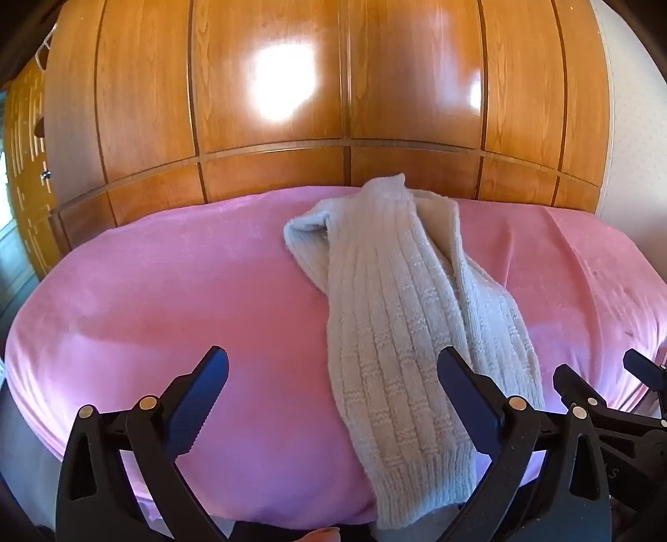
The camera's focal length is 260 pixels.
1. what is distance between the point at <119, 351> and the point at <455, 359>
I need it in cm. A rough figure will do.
32 centimeters.
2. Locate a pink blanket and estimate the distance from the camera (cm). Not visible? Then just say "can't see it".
<166, 292>, 29 centimeters
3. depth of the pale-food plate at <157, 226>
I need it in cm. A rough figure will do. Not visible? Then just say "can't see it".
can't see it
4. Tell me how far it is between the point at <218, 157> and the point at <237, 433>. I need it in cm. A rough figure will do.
56 centimeters.
